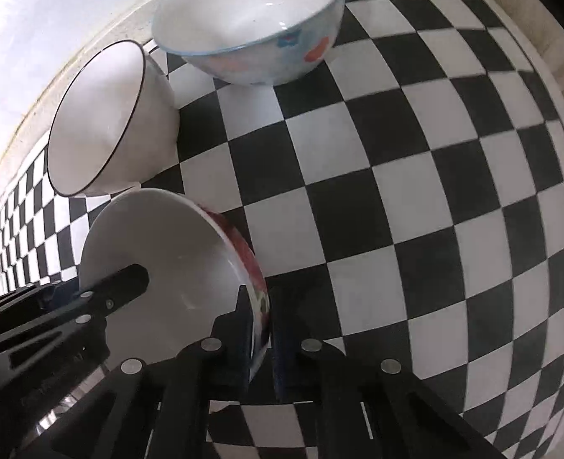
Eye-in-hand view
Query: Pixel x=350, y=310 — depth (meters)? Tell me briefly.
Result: Approximately 0.137 meters.
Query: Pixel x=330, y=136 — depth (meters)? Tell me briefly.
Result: Approximately 0.141 meters.
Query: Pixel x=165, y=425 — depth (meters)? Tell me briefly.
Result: Approximately 0.042 meters.
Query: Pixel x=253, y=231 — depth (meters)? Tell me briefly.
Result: Approximately 0.151 meters.
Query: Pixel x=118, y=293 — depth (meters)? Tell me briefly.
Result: Approximately 0.130 meters.
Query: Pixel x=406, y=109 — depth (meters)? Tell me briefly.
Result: Approximately 0.130 meters.
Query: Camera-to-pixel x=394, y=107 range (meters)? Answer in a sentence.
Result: I'd say 0.132 meters.
